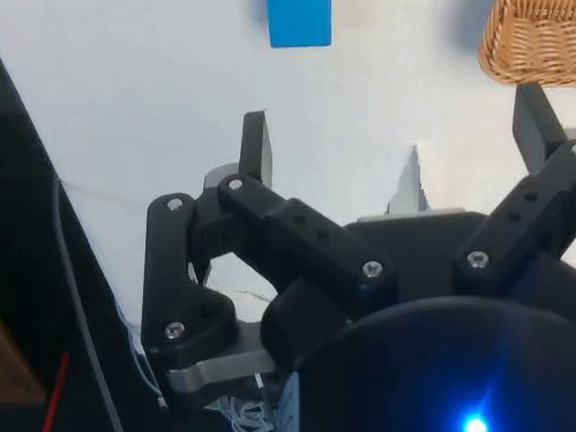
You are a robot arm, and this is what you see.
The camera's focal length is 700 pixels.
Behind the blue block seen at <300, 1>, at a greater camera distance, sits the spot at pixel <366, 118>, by 5.7 in.
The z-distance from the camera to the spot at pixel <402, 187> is 29.0 in.
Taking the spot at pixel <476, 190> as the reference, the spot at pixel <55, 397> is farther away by 16.8 in.
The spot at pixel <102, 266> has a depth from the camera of 33.7 in.
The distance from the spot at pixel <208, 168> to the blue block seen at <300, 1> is 9.7 in.
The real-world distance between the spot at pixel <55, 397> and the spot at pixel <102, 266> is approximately 16.4 in.
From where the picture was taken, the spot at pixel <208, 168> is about 28.6 in away.
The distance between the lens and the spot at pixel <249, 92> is 25.7 in.
